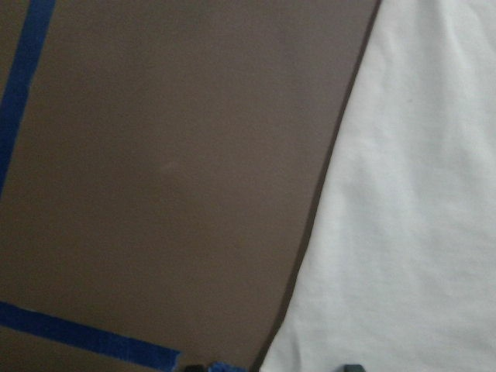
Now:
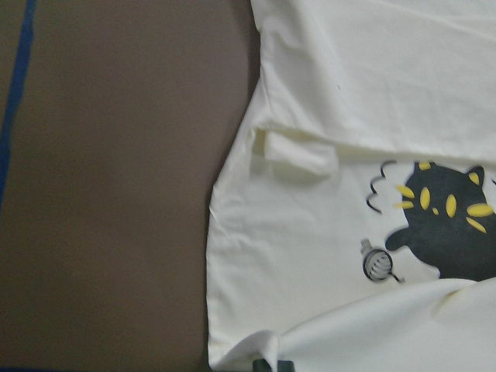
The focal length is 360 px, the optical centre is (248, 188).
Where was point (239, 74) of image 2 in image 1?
out of view
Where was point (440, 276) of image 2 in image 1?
out of view
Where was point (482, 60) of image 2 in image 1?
out of view
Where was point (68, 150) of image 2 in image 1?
out of view
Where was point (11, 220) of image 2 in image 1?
[62, 71]
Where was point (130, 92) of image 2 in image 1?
out of view
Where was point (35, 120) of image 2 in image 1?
out of view
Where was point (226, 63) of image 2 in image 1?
out of view
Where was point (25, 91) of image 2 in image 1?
out of view
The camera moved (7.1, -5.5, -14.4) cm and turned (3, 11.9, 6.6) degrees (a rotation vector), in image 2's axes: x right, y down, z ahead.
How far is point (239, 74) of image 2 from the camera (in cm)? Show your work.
Same point in image 1: out of view, so can't triangulate
Depth by eye ≈ 31.9 cm
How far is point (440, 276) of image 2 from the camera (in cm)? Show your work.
Same point in image 1: out of view, so can't triangulate
Depth by eye ≈ 33.9 cm
